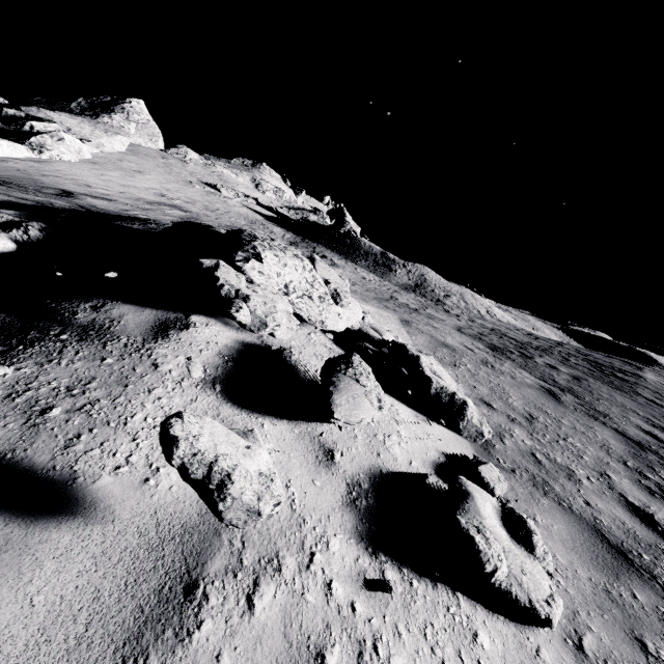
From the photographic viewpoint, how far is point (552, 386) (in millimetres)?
8508

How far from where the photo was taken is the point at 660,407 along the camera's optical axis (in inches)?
375

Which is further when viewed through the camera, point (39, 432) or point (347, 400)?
point (347, 400)

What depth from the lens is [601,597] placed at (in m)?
2.68

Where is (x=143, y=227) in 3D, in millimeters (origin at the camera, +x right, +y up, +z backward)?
(-3981, 2205, -7020)

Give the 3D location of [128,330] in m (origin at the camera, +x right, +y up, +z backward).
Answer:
(-1.95, 0.01, -3.18)

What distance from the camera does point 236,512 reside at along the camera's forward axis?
165 cm

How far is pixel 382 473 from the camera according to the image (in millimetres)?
2869

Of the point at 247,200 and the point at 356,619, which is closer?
the point at 356,619

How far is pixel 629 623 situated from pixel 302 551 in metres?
2.65

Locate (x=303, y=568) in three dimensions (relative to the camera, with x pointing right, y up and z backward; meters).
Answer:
(-0.16, -1.36, -1.91)

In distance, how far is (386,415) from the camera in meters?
3.72

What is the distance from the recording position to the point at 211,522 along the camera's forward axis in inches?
75.2

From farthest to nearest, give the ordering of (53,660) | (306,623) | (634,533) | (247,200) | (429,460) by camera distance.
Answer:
(247,200)
(634,533)
(429,460)
(306,623)
(53,660)

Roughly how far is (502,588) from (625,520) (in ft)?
8.83

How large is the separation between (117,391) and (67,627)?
1.45m

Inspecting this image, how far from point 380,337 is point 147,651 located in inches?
174

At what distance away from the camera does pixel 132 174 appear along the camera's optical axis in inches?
1048

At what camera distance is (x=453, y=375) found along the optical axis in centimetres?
676

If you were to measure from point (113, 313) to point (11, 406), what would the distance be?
1424 millimetres

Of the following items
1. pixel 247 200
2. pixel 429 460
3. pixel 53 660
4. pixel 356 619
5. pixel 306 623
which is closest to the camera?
pixel 53 660

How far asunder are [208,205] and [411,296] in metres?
19.8

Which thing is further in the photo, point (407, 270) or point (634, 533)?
point (407, 270)
